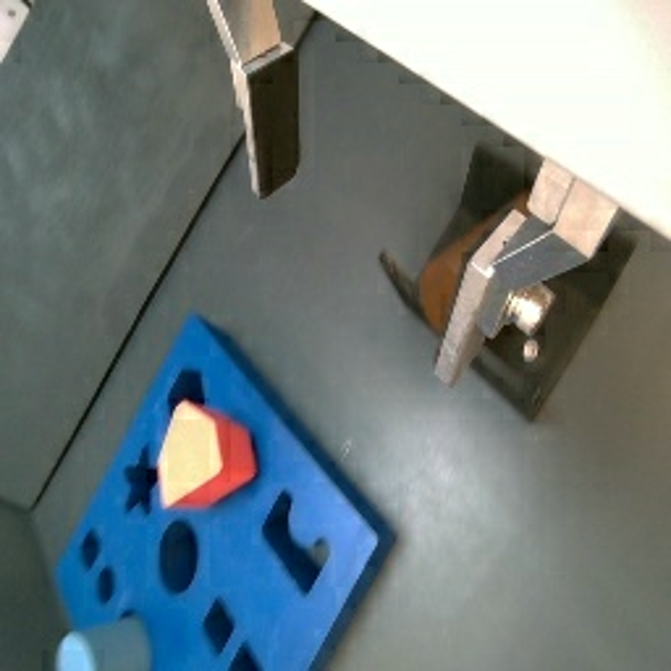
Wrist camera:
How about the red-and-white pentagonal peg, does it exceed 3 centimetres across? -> yes
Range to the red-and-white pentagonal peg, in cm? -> Its depth is about 27.8 centimetres.
